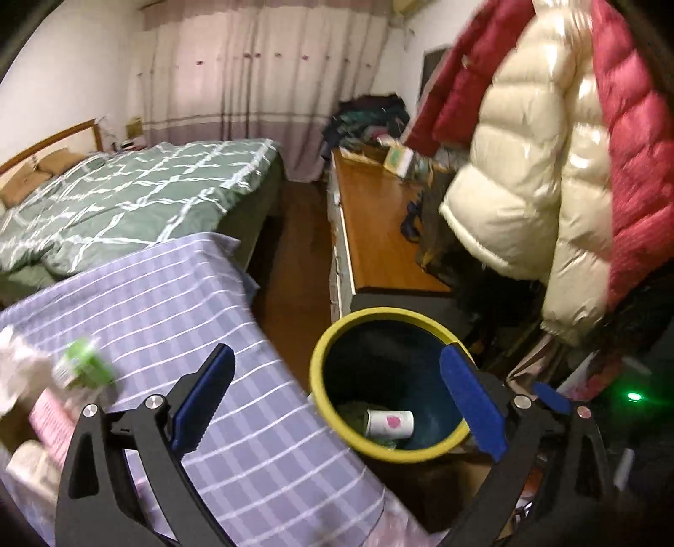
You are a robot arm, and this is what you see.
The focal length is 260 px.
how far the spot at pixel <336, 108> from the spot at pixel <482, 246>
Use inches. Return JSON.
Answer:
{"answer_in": 103.2}
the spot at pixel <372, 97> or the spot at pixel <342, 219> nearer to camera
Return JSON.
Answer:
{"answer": "spot at pixel <342, 219>"}
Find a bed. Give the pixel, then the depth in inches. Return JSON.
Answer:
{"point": [127, 197], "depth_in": 34.9}
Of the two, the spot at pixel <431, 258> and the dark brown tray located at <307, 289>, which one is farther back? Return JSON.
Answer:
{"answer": null}
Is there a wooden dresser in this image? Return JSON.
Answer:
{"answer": true}
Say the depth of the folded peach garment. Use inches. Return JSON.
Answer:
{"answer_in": null}
